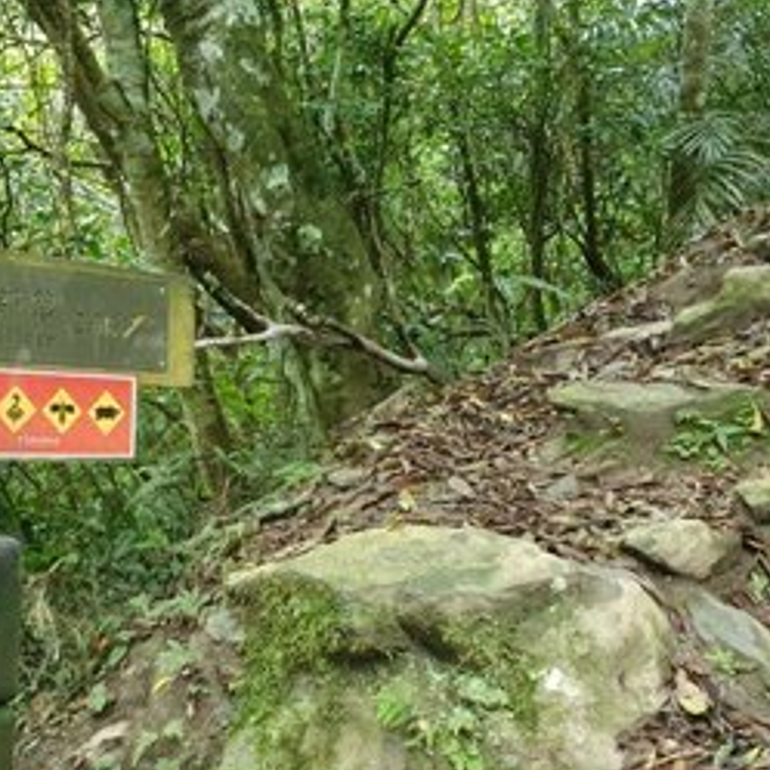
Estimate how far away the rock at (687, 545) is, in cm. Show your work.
Edge pixels: (625, 528), (728, 562)
Actual size ≈ 31.1 cm
Size in pixels = √((728 - 625)² + (562 - 528)²) = 108 px
Focal length ≈ 1280 px
Depth = focal length · actual size / size in pixels = 1280 · 31.1 / 108 = 368.6 cm
